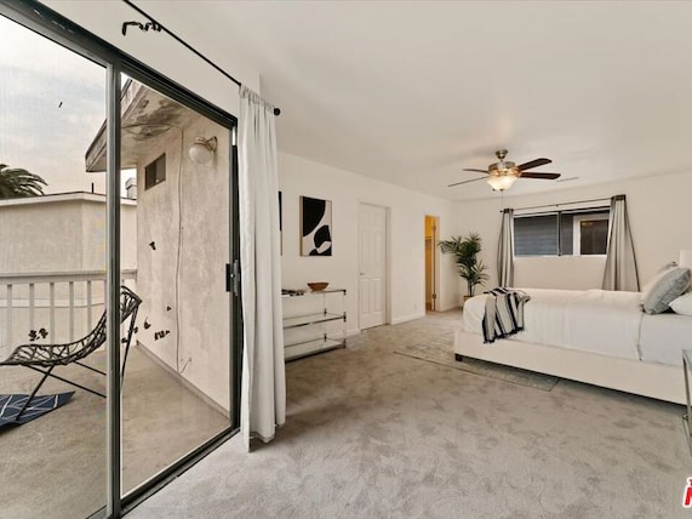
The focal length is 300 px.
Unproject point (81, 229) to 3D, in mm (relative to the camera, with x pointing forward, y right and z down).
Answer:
(1351, -1144, -128)

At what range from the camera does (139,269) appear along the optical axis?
5.41ft

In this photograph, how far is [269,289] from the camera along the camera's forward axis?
6.56ft

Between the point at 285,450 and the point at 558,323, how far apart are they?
2.56m

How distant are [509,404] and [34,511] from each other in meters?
2.78

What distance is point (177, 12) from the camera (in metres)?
1.63

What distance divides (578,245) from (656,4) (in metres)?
5.00

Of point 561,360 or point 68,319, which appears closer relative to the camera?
point 68,319

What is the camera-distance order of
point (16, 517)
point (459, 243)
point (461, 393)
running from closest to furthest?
point (16, 517), point (461, 393), point (459, 243)

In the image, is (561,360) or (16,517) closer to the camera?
(16,517)

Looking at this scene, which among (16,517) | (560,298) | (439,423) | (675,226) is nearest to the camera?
(16,517)

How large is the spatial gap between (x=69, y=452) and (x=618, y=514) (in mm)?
2491

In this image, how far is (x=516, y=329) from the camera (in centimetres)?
298

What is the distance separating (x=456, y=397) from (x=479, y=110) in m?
2.49

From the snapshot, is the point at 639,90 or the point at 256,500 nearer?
the point at 256,500

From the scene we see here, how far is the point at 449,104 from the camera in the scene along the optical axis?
102 inches

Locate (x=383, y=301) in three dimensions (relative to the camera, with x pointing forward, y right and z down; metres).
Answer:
(5.26, 0.67, 0.73)

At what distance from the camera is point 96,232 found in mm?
1372

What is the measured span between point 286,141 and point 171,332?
2.37 m

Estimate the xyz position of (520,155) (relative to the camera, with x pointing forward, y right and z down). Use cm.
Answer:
(386, 227, -134)

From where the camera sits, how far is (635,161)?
406 centimetres

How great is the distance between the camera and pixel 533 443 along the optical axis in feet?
5.97

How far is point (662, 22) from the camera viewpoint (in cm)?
164
